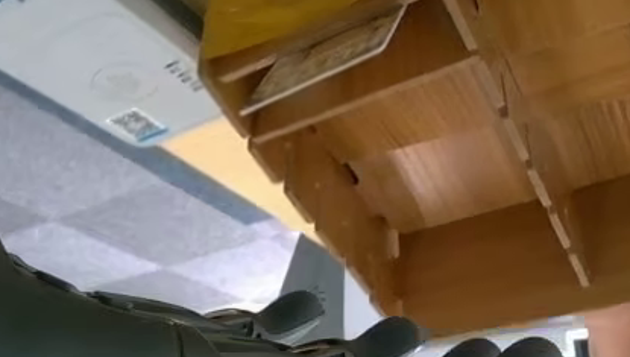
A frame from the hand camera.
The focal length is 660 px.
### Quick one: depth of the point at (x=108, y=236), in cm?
About 221.8 centimetres from the camera.

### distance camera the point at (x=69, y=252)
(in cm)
233.1 centimetres.

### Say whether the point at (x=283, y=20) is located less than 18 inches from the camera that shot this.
yes

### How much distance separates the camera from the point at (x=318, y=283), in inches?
That's 56.3 inches.

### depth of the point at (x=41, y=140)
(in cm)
About 174.5 centimetres.

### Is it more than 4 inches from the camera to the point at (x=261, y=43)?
yes

